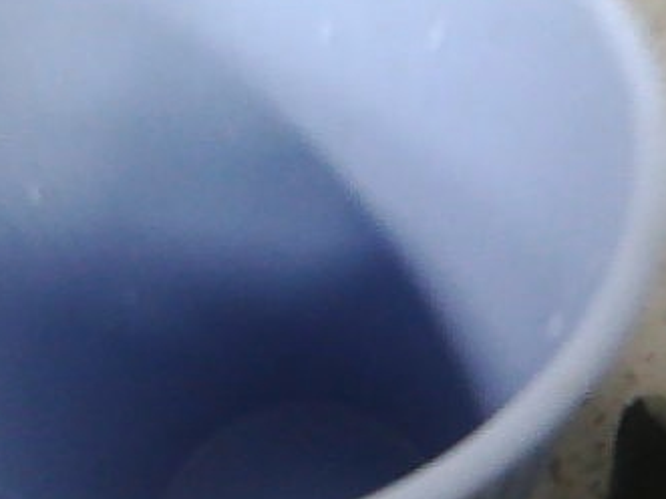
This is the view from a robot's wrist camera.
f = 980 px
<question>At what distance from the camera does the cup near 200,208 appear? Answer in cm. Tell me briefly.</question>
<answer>The estimated depth of the cup near 200,208 from the camera is 13.7 centimetres.</answer>
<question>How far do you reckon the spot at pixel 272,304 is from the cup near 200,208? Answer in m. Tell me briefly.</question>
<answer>Going straight from the spot at pixel 272,304 to the cup near 200,208 covers 0.024 metres.</answer>
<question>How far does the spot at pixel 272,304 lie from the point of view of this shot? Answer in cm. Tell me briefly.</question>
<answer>Relative to the camera, the spot at pixel 272,304 sits at a depth of 15.5 centimetres.</answer>
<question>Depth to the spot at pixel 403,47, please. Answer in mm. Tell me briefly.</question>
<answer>In this image, the depth of the spot at pixel 403,47 is roughly 109 millimetres.</answer>
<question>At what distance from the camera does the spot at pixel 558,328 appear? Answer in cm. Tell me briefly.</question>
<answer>The z-distance from the camera to the spot at pixel 558,328 is 9.8 centimetres.</answer>
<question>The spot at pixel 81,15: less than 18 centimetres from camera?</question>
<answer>yep</answer>
